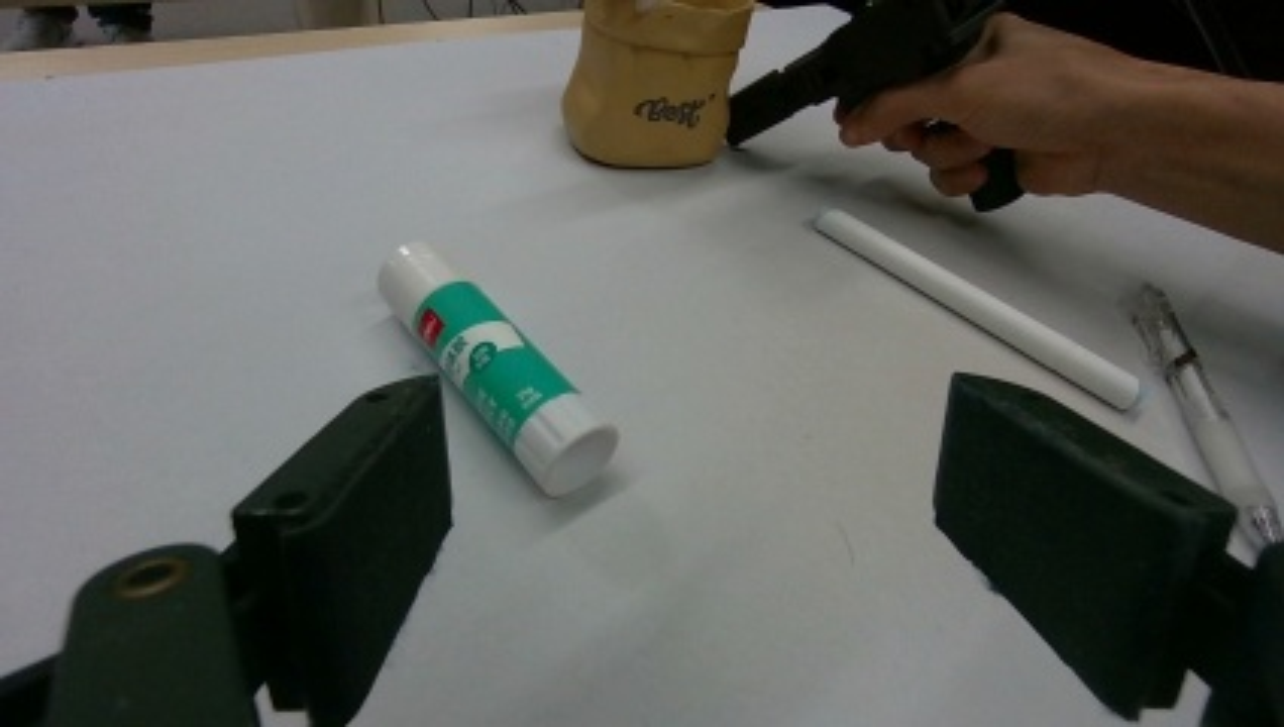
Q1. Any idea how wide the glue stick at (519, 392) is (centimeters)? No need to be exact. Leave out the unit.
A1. 2

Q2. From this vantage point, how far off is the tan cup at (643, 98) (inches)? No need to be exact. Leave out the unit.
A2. 12

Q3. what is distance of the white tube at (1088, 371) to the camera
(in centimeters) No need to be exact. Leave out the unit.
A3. 24

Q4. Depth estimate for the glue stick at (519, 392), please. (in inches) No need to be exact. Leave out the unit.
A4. 7

